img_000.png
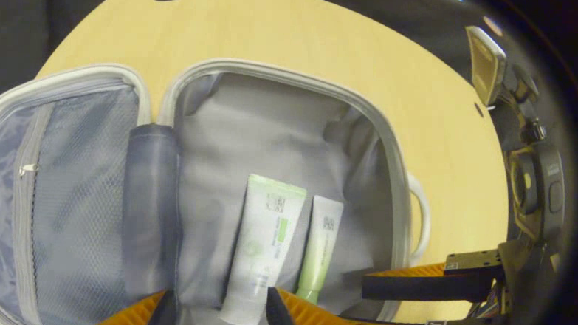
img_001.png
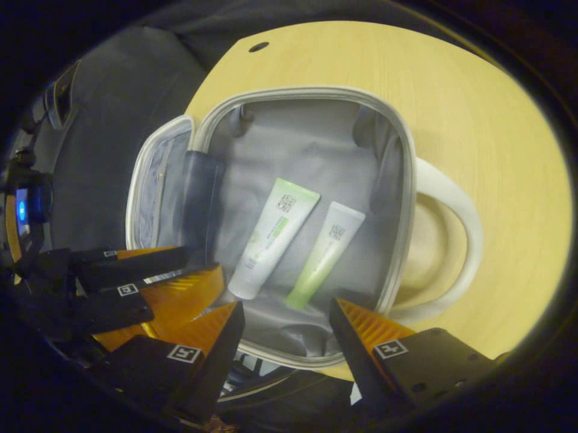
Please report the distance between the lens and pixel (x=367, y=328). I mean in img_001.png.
9.5 cm
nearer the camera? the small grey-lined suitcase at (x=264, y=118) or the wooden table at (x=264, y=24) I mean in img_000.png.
The small grey-lined suitcase
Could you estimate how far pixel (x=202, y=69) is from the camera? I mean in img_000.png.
18.6 cm
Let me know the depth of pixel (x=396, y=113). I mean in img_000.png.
36.1 cm
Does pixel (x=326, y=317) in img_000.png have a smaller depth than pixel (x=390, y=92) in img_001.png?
Yes
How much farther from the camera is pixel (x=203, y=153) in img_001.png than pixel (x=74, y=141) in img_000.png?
6.6 cm
